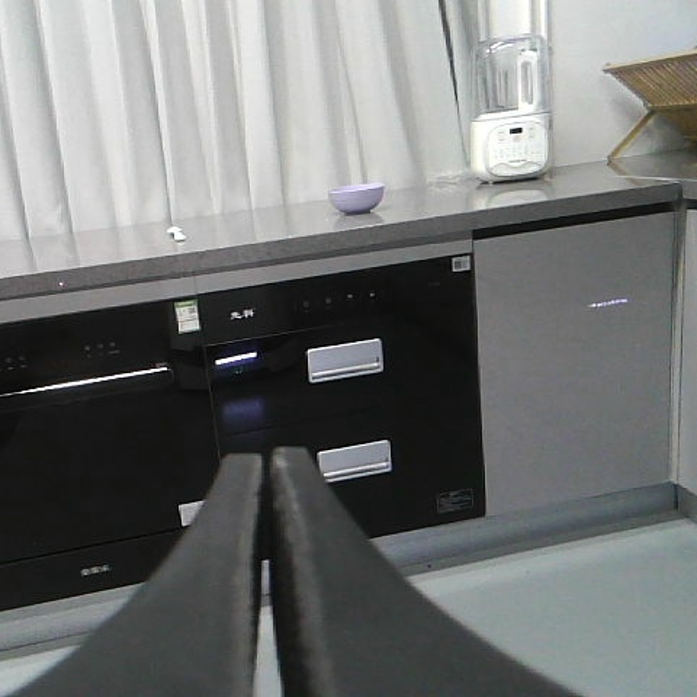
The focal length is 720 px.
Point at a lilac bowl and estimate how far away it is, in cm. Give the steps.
Pixel: (353, 199)
Endpoints: (332, 201), (382, 196)
Size in pixels = sqrt((382 - 332)^2 + (201 - 196)^2) = 50 px
True size ≈ 11.4 cm
Depth = focal length * true size / size in pixels = 720 * 11.4 / 50 = 164.2 cm
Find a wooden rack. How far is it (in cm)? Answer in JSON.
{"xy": [691, 87], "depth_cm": 184.9}
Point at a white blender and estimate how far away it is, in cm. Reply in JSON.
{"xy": [511, 127], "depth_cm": 183.2}
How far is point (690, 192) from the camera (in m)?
1.510
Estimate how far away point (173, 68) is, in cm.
193.1
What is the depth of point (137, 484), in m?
1.512
